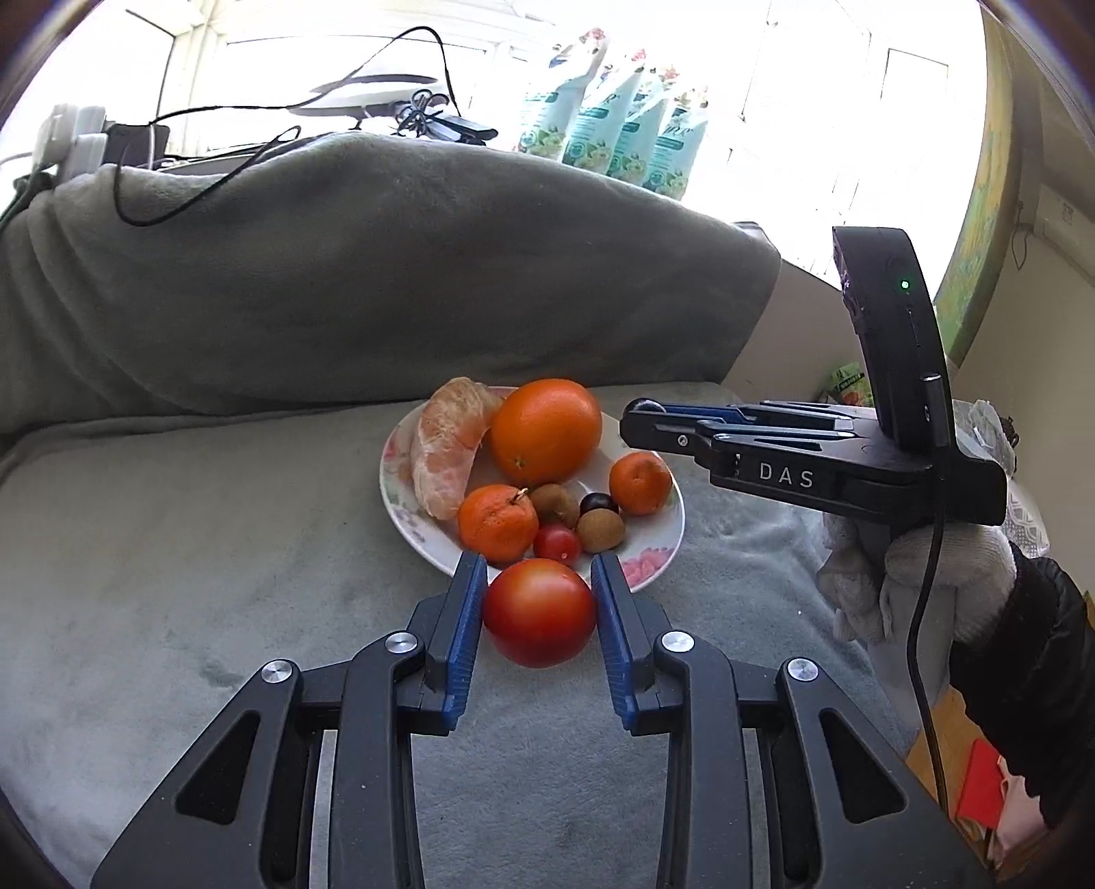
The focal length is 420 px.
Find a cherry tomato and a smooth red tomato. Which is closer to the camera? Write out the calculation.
Cherry tomato: pixel (556, 542), depth ≈ 21.3 cm
Smooth red tomato: pixel (539, 611), depth ≈ 9.9 cm
Depths: 9.9 < 21.3
Answer: smooth red tomato
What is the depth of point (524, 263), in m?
0.286
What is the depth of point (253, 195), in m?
0.156
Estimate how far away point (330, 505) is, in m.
0.222
